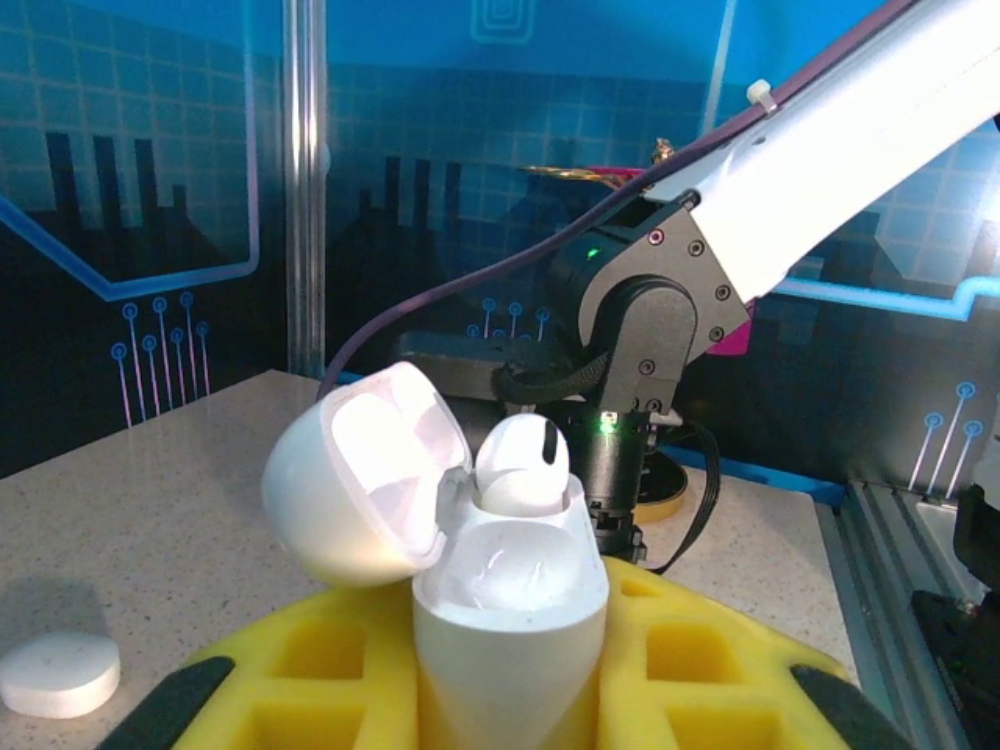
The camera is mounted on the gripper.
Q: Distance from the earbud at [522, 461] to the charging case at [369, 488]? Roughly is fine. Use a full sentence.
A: Going straight from the charging case at [369, 488] to the earbud at [522, 461] covers 2 cm.
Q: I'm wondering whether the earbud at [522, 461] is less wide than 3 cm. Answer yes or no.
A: yes
